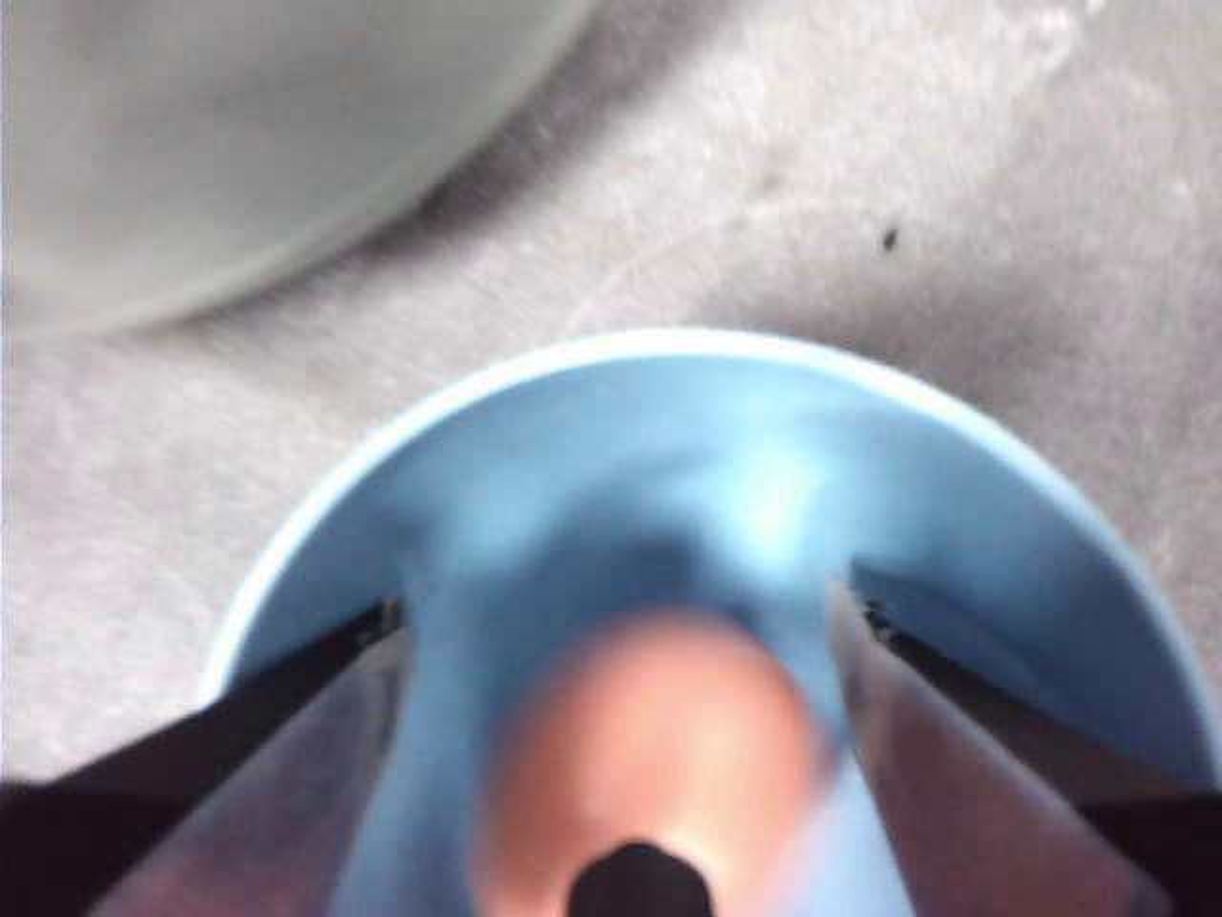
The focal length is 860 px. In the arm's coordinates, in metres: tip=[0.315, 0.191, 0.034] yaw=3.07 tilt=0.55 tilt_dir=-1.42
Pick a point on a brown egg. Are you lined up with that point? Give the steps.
Brown egg: pixel (659, 763)
Where the gripper would land: (625, 622)
Gap right in the picture ≈ 0.006 m
Gap up in the picture ≈ -0.019 m
Picture right, in the arm's axes = (cos(yaw), sin(yaw)) = (cos(3.07), sin(3.07)) = (-0.997, 0.072)
Picture up, in the arm's axes = (-sin(yaw), cos(yaw)) = (-0.072, -0.997)
Move = gap right × picture right + gap up × picture up = 0.006 × (-0.997, 0.072) + (-0.019) × (-0.072, -0.997) = (-0.005, 0.019) m
Goal = tip + move = (0.315, 0.191) + (-0.005, 0.019) = (0.310, 0.210) m
Distance to move = √((-0.005)² + 0.019²) = 0.01965 m
Lined up (within 0.02 m)? 0.01965 < 0.02, so yes
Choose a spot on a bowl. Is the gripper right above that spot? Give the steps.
Bowl: pixel (764, 440)
Where the gripper would land: (625, 622)
Gap right in the picture ≈ 0.021 m
Gap up in the picture ≈ 0.027 m
Picture right, in the arm's axes = (cos(yaw), sin(yaw)) = (cos(3.07), sin(3.07)) = (-0.997, 0.072)
Picture up, in the arm's axes = (-sin(yaw), cos(yaw)) = (-0.072, -0.997)
Move = gap right × picture right + gap up × picture up = 0.021 × (-0.997, 0.072) + 0.027 × (-0.072, -0.997) = (-0.023, -0.025) m
Goal = tip + move = (0.315, 0.191) + (-0.023, -0.025) = (0.292, 0.166) m
Distance to move = √((-0.023)² + (-0.025)²) = 0.034 m
Lined up (within 0.02 m)? 0.034 ≥ 0.02, so no
